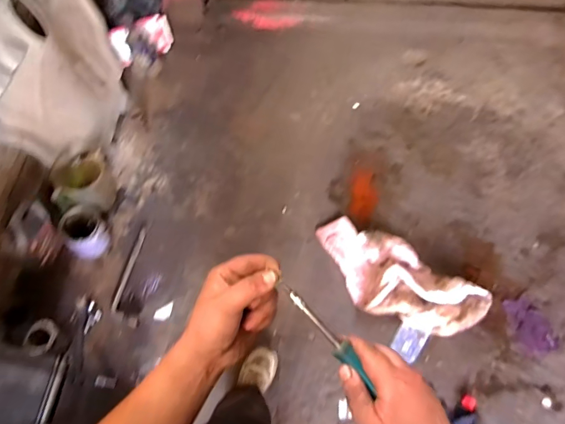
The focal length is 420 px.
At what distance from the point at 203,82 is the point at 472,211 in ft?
4.755

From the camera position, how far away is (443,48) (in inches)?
87.94

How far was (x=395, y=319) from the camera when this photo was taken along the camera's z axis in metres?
1.570

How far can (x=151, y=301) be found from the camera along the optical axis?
5.324 ft

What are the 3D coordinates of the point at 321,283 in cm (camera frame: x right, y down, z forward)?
(16.0, 29.4, 170.0)

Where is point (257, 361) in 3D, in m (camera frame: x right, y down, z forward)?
(-0.087, 0.516, 1.435)

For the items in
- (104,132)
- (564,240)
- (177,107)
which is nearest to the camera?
(564,240)

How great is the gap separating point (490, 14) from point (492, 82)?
0.541 m

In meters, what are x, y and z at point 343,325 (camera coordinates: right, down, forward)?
(0.239, 0.443, 1.623)

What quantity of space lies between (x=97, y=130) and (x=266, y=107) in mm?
801

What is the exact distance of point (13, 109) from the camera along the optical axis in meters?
1.460

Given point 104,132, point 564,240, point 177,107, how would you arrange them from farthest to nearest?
point 177,107, point 104,132, point 564,240

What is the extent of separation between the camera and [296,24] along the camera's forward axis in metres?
2.333

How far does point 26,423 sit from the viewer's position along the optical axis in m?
1.343

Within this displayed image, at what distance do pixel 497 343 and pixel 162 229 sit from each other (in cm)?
137.2

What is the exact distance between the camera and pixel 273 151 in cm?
195.7

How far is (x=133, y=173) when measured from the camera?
188.2 cm

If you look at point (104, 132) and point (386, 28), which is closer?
point (104, 132)

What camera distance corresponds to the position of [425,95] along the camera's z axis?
6.792 feet

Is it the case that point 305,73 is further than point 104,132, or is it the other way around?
point 305,73

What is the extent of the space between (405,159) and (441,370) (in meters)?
0.914

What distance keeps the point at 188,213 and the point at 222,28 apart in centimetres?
115.6

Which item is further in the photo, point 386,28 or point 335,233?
point 386,28
